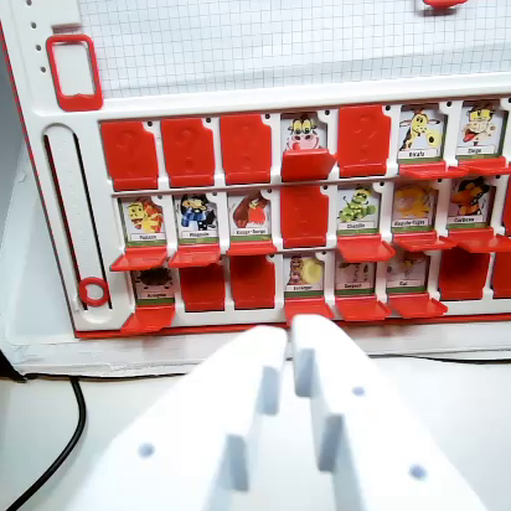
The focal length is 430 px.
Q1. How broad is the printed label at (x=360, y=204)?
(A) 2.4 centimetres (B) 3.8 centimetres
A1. A

